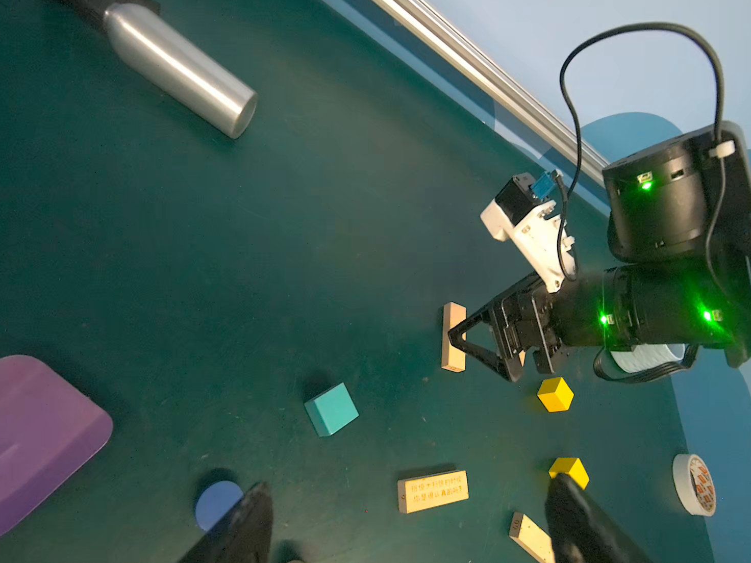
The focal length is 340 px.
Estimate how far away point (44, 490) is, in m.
0.19
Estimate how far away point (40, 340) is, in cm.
21.9
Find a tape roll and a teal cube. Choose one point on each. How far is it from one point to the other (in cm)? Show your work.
Tape roll: at (690, 473), depth ≈ 61.8 cm
Teal cube: at (330, 409), depth ≈ 28.0 cm
Offset across the image ≈ 61.0 cm
Depth offset = 61.8 - 28.0 = 33.8 cm
Distance = √(offset across the image² + depth offset²) = √(61.0² + 33.8²) = 69.7 cm
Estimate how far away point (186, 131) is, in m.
0.31
